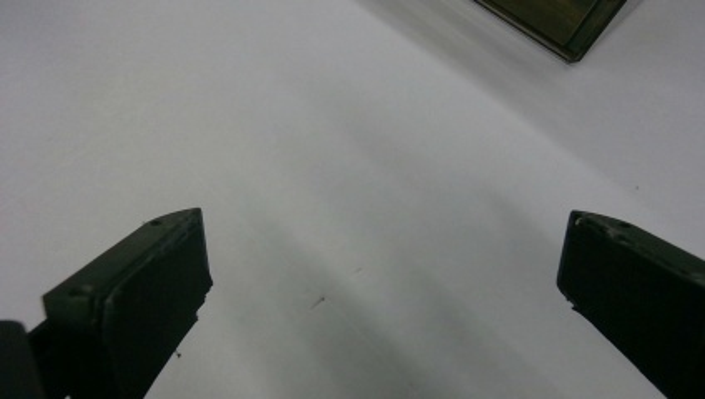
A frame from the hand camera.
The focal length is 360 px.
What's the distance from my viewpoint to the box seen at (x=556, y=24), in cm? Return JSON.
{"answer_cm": 17.4}
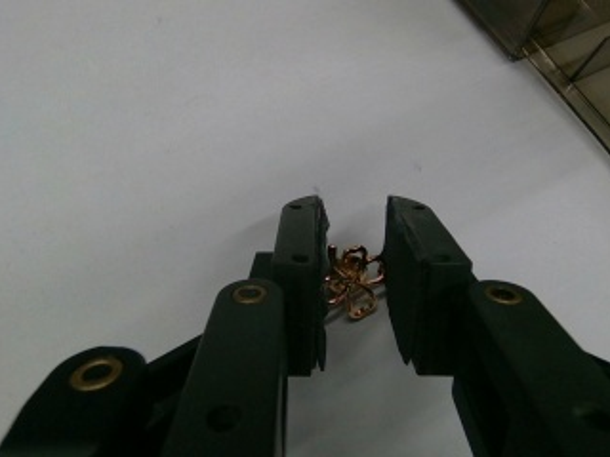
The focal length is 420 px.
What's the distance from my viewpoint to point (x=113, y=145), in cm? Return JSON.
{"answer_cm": 13.2}
